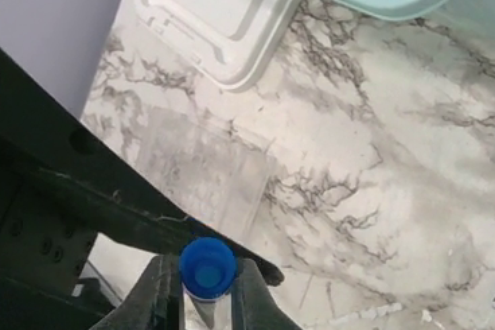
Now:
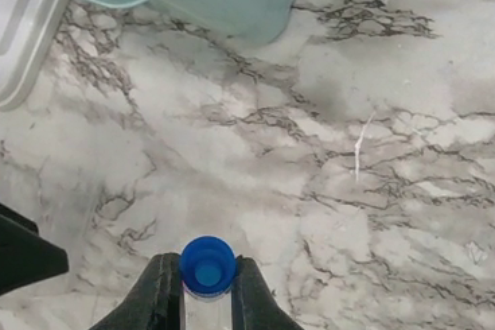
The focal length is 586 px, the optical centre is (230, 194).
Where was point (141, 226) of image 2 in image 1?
[362, 215]
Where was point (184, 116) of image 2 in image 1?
[417, 113]
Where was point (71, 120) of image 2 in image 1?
[300, 106]
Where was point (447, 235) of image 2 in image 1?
out of view
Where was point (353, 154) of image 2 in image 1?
out of view
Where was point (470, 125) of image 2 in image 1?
out of view
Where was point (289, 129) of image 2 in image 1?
out of view
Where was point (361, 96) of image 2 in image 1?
out of view
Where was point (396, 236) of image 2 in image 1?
out of view
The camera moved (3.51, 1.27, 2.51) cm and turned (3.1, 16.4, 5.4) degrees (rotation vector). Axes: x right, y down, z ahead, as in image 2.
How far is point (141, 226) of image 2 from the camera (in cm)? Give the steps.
Match in image 1: (362, 215)
Lens distortion: small
Without the rotation = (362, 215) rotated by (-3.1, -16.4, -5.4) degrees = (195, 242)
Parallax in x = 195 - 141 = 54 px
Pixels from centre = 195 - 230 = -35 px
Depth = (focal length * move right - pixels from centre * move ahead) / parallax = (586 * 3.51 - (-35) * 2.51) / 54 = (2056.86 - (-87.85)) / 54 = 2144.71 / 54 = 39.7 cm
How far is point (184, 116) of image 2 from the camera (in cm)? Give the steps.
Match in image 1: (417, 113)
Lens distortion: small
Without the rotation = (417, 113) rotated by (-3.1, -16.4, -5.4) degrees = (236, 140)
Parallax in x = 236 - 184 = 52 px
Pixels from centre = 236 - 230 = 6 px
Depth = (focal length * move right - pixels from centre * move ahead) / parallax = (586 * 3.51 - 6 * 2.51) / 52 = (2056.86 - 15.06) / 52 = 2041.8 / 52 = 39.3 cm
